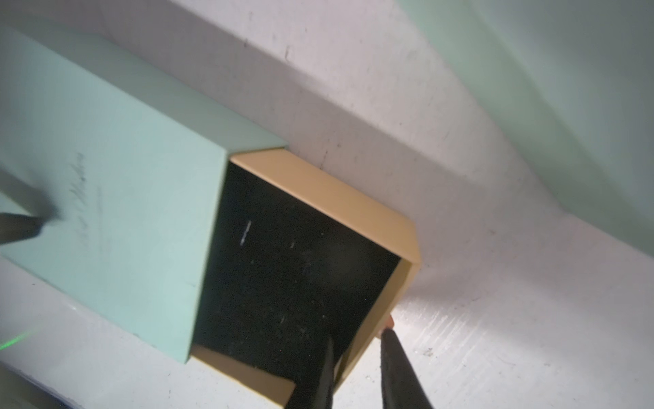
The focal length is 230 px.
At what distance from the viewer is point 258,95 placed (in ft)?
0.295

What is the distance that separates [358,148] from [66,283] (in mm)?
141

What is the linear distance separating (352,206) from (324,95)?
0.040 metres

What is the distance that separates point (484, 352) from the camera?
0.103 m

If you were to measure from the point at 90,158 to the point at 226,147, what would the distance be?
0.052 metres

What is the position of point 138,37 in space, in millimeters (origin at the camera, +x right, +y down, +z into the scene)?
(-79, -65, 93)

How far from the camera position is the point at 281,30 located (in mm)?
81

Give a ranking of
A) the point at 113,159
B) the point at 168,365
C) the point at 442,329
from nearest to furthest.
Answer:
1. the point at 113,159
2. the point at 442,329
3. the point at 168,365

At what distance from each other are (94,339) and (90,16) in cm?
20.2

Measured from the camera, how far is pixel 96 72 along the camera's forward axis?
7.0cm

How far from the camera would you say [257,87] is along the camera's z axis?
89 millimetres

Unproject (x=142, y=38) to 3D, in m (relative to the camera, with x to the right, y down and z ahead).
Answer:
(-0.078, -0.065, 0.093)

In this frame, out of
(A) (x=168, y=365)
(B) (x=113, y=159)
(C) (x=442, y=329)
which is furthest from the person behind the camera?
(A) (x=168, y=365)

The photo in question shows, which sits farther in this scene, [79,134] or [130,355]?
[130,355]

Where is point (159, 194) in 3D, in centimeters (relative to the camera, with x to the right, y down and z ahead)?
(-5.7, -0.5, 7.5)

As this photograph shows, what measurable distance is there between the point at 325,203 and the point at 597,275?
0.338 ft

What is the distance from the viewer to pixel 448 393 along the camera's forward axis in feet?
0.376

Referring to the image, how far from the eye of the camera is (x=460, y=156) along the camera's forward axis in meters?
0.081

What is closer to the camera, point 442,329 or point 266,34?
point 266,34

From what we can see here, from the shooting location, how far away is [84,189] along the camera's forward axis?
0.083 metres

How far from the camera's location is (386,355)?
0.249 feet

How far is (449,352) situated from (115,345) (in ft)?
0.746

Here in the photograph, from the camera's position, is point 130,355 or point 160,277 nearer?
point 160,277
